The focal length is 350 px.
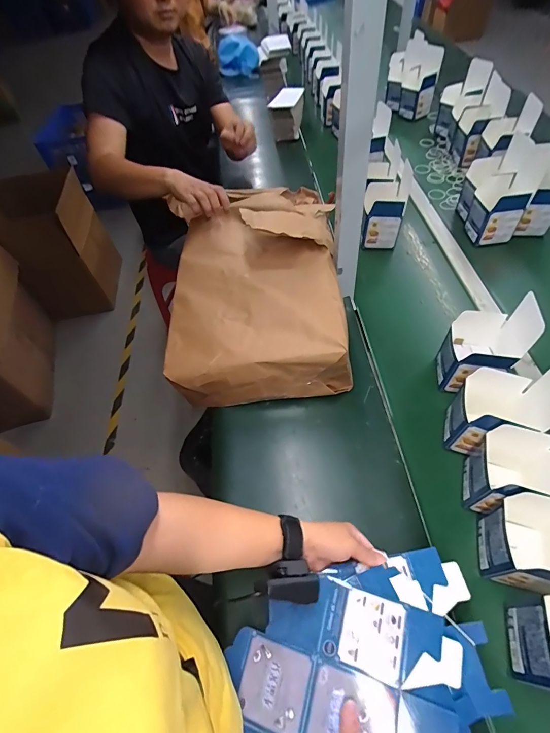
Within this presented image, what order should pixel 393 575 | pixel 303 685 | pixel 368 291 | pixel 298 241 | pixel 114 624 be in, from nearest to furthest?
pixel 114 624 → pixel 303 685 → pixel 393 575 → pixel 298 241 → pixel 368 291

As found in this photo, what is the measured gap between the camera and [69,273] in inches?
62.31

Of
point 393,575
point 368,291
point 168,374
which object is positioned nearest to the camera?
point 393,575

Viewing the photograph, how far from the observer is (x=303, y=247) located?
2.307 feet

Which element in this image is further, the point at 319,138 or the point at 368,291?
the point at 319,138

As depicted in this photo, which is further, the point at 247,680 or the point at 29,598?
the point at 247,680

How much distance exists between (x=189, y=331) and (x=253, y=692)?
510mm

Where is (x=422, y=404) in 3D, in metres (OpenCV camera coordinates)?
(0.264, 0.069, 0.630)

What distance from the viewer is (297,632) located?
0.416 meters

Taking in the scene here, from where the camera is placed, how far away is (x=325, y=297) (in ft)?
2.043

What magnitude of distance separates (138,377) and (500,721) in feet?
4.798

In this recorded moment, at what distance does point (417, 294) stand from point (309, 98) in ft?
3.677

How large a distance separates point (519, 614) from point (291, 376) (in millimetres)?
424

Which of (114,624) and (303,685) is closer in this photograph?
(114,624)

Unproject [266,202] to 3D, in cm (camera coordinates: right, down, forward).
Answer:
(-1.9, -35.4, 75.8)

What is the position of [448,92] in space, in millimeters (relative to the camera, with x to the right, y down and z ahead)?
(515, -814, 1042)

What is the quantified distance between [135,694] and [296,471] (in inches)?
16.36

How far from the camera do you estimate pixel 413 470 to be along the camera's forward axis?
57.6cm

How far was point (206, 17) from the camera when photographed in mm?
1765

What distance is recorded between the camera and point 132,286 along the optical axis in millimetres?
1899

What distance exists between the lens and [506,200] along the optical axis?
73.1 centimetres

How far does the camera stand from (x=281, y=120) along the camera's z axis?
1109 mm

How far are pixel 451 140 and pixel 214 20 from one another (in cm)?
157.7
